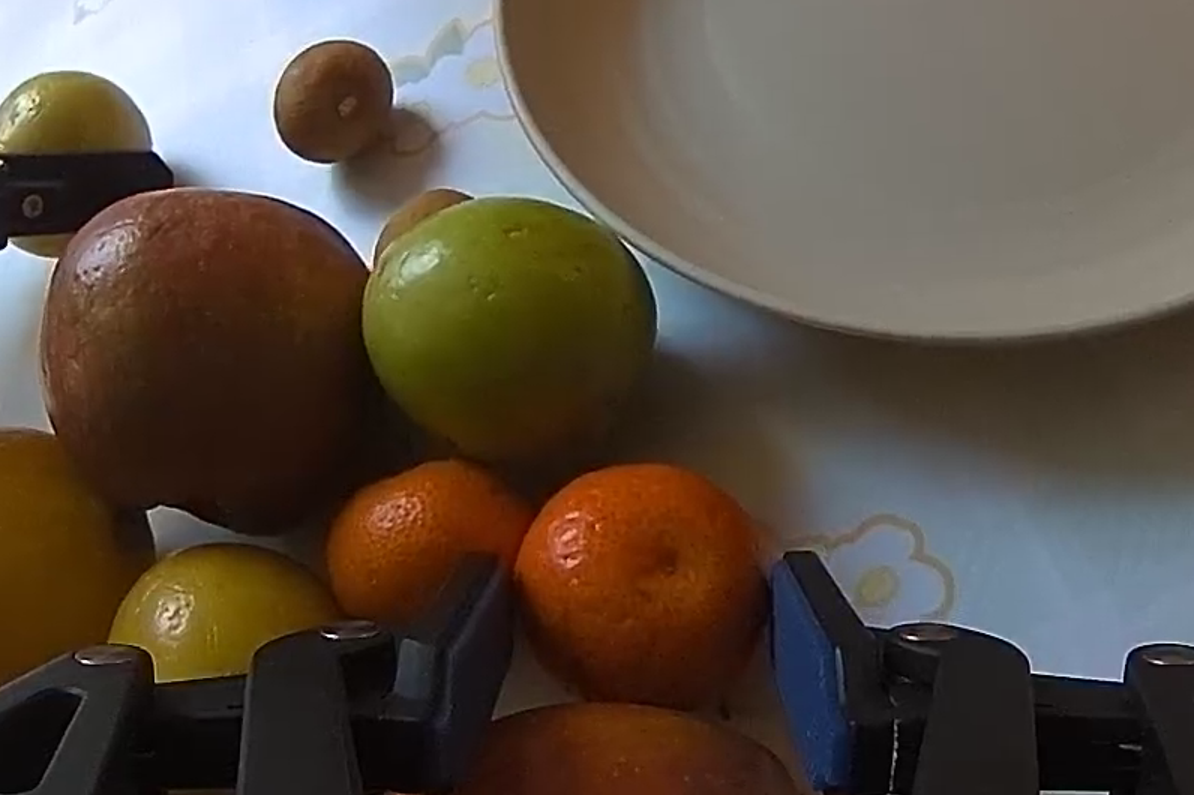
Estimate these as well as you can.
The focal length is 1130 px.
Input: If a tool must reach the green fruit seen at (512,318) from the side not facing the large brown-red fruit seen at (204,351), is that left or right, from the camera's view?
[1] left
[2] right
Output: [2]
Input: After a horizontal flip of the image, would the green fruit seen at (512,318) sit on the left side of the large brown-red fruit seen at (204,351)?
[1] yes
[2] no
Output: [1]
